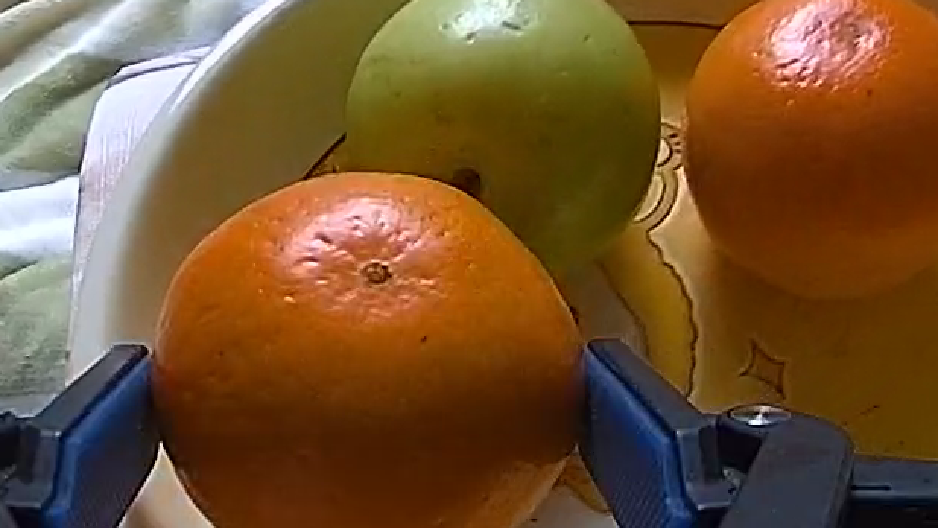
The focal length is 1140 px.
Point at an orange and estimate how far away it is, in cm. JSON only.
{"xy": [365, 367], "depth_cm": 12.0}
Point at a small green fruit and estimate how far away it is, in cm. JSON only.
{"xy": [508, 85], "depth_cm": 17.2}
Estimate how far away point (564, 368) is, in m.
0.130
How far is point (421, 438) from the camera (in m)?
0.120
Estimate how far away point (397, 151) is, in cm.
17.6
